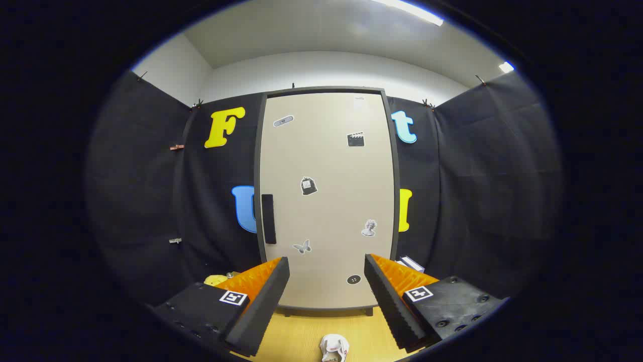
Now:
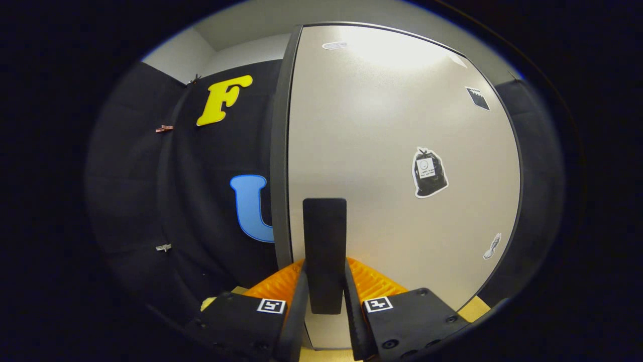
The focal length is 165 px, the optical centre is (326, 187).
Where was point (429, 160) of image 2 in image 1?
[309, 180]
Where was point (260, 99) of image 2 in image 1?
[251, 130]
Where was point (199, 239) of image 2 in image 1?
[205, 232]
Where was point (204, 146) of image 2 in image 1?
[212, 163]
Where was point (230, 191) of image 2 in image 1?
[231, 198]
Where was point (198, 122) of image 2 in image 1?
[205, 145]
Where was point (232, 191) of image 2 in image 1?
[233, 198]
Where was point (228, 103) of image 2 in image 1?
[228, 131]
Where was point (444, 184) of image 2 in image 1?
[317, 190]
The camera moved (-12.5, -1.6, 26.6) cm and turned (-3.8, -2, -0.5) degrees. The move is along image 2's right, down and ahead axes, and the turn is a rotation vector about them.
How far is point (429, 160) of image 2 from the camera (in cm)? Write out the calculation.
In image 1: (309, 180)
Lens distortion: too large to triangulate
Estimated depth ≈ 13.4 cm
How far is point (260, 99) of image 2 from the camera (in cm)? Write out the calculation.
In image 1: (251, 130)
Lens distortion: too large to triangulate
Estimated depth ≈ 55.2 cm
